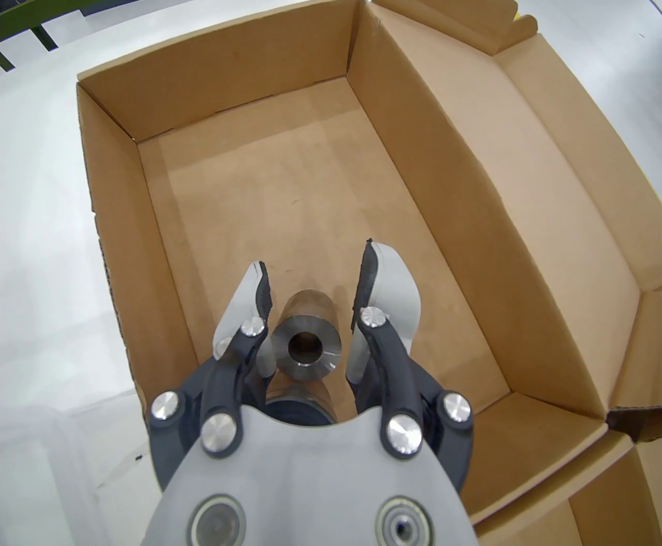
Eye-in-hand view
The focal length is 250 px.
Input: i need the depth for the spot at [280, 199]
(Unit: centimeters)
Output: It's 20.1 centimeters away.
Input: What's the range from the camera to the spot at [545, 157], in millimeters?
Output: Roughly 207 millimeters from the viewpoint.
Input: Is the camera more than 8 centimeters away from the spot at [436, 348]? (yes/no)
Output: yes
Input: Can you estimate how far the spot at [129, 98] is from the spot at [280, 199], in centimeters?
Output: It comes to 13.1 centimeters.
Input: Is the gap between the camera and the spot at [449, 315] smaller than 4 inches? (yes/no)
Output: no
